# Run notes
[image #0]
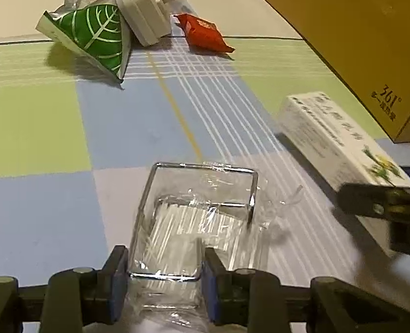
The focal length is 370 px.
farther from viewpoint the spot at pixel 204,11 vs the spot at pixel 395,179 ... spot at pixel 204,11
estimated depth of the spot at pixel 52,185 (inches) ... 7.7
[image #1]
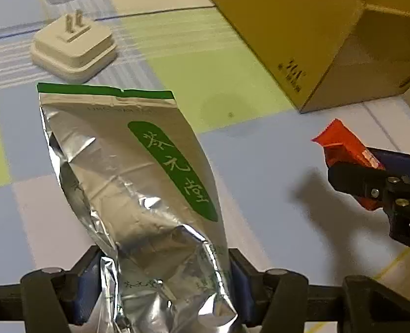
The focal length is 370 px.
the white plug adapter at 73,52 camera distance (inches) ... 10.9
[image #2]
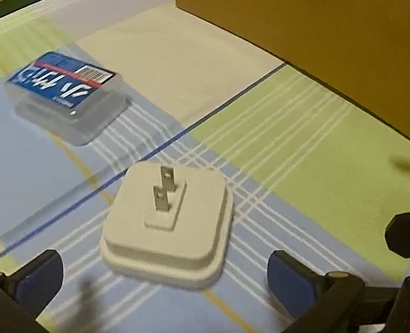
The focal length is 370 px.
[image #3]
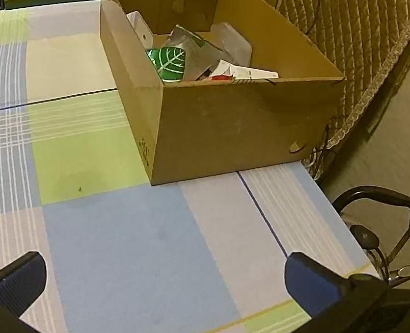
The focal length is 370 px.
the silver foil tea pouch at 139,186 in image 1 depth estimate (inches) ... 5.3
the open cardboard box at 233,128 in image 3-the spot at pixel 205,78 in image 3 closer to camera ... open cardboard box at 233,128 in image 3
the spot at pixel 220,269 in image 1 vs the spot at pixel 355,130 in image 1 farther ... spot at pixel 355,130 in image 1
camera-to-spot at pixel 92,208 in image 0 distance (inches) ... 7.6
